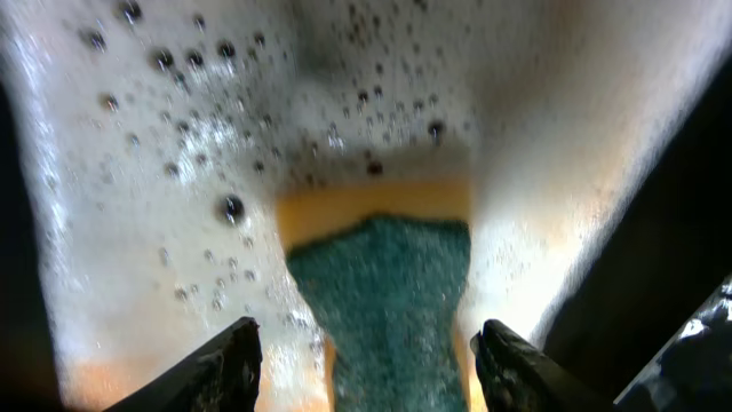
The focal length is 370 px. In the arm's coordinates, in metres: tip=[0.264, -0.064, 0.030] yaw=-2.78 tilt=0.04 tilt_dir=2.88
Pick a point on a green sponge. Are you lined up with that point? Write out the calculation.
Green sponge: at (380, 275)
Where the gripper would land: (362, 283)
Gap right in the picture ≈ 0.005 m
Gap up in the picture ≈ 0.002 m
Picture right, in the arm's axes = (cos(yaw), sin(yaw)) = (cos(-2.78), sin(-2.78)) = (-0.935, -0.354)
Picture up, in the arm's axes = (-sin(yaw), cos(yaw)) = (0.354, -0.935)
Move = gap right × picture right + gap up × picture up = 0.005 × (-0.935, -0.354) + 0.002 × (0.354, -0.935) = (-0.004, -0.004) m
New position = tip + move = (0.264, -0.064) + (-0.004, -0.004) = (0.260, -0.068) m
Length of the move = √((-0.004)² + (-0.004)²) = 0.006 m
Lined up (within 0.02 m)? 0.006 < 0.02, so yes
